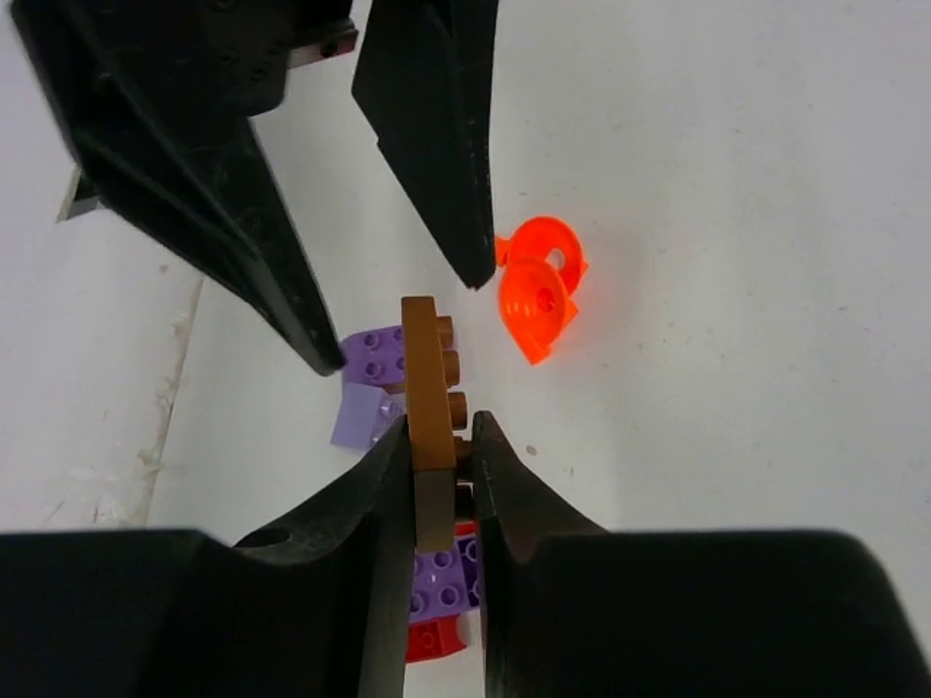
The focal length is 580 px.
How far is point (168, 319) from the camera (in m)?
0.35
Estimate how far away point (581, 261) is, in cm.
29.3
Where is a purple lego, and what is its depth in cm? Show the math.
Position in the image: (367, 415)
Opposite edges: (361, 449), (376, 387)
Apparent size = sqrt((376 - 361)^2 + (449 - 387)^2) = 64 px
Real size: about 3.1 cm
Distance from the camera = focal length * real size / apparent size = 580 * 3.1 / 64 = 28.1 cm
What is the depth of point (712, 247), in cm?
31.1
